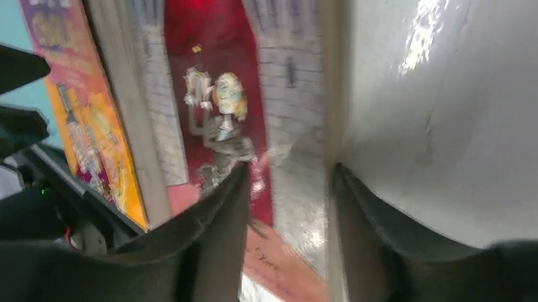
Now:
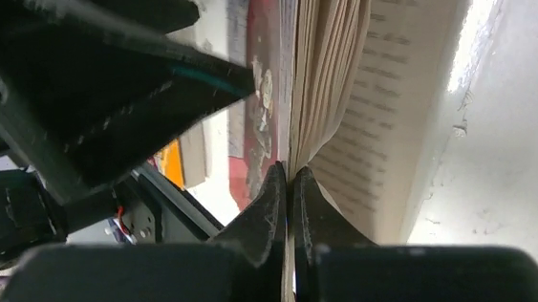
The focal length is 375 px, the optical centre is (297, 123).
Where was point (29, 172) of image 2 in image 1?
out of view
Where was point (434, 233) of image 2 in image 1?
hidden
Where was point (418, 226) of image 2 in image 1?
hidden
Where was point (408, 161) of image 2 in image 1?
hidden
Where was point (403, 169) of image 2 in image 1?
hidden
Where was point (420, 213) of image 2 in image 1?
hidden
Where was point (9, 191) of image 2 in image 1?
out of view
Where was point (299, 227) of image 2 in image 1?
on the gripper
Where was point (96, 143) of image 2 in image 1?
out of view
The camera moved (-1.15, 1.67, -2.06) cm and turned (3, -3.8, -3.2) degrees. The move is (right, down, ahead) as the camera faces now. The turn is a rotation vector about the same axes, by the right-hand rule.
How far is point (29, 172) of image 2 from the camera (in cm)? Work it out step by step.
Match in image 1: out of view, so can't triangulate
Depth by eye ≈ 37.2 cm
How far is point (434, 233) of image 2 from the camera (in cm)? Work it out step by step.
Match in image 1: hidden, so can't triangulate
Depth by eye ≈ 16.8 cm
